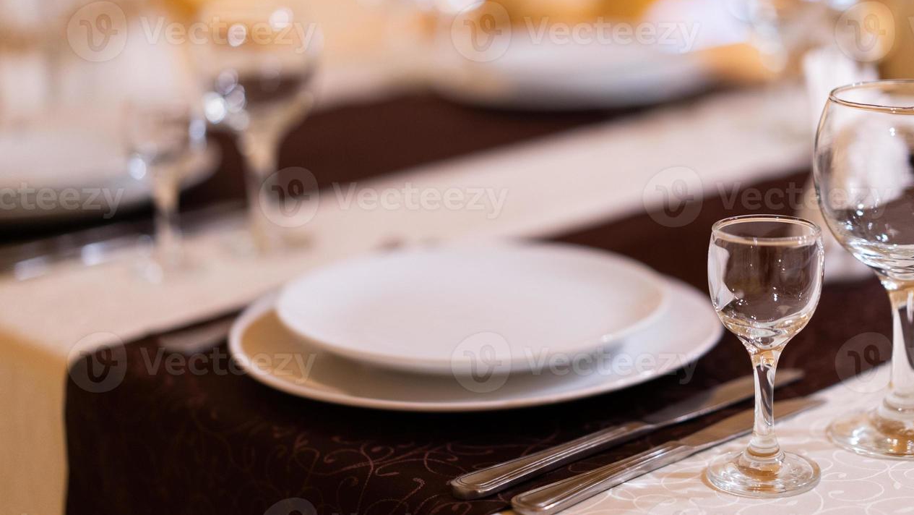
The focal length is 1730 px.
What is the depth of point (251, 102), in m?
1.09
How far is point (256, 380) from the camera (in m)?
0.85
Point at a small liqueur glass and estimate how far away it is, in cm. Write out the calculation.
Position in the image: (765, 325)
Edges: (763, 496), (765, 215)
Apparent span = √((765 - 763)² + (496 - 215)²) = 281 px
Real span ≈ 11.8 cm
Depth = focal length × real span / apparent span = 1730 × 11.8 / 281 = 72.6 cm
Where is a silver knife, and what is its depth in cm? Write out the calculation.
Position in the image: (610, 437)
Edges: (454, 492), (801, 370)
Apparent span = √((801 - 454)² + (492 - 370)²) = 368 px
Real span ≈ 16.2 cm
Depth = focal length × real span / apparent span = 1730 × 16.2 / 368 = 76.2 cm
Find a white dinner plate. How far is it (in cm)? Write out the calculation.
Position in the image: (470, 390)
Edges: (250, 374), (717, 340)
Apparent span = √((717 - 250)² + (374 - 340)²) = 468 px
Real span ≈ 22.4 cm
Depth = focal length × real span / apparent span = 1730 × 22.4 / 468 = 82.8 cm
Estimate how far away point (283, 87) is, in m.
1.10
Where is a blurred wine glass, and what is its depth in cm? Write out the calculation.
Position in the image: (258, 93)
Edges: (254, 1), (264, 252)
Apparent span = √((264 - 254)² + (252 - 1)²) = 251 px
Real span ≈ 15.9 cm
Depth = focal length × real span / apparent span = 1730 × 15.9 / 251 = 109.6 cm
